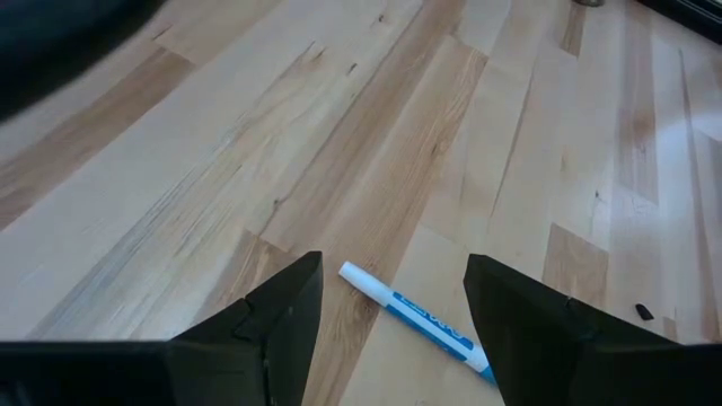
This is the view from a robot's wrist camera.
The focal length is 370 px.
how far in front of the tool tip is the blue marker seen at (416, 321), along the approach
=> 6.0 cm forward.
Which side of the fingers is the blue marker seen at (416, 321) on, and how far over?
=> My estimate is 1.7 cm right.
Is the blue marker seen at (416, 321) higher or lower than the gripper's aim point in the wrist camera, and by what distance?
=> Just 6.5 cm down.
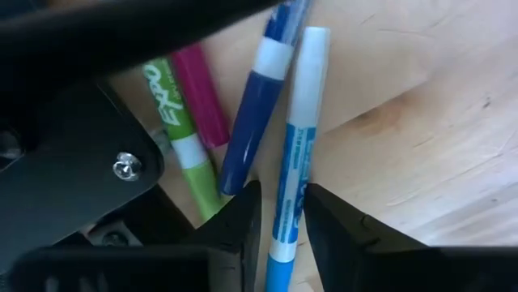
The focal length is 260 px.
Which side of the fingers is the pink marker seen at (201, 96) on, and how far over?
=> My estimate is 3.0 cm left.
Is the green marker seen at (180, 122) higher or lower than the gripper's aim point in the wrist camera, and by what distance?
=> Just 3.3 cm up.
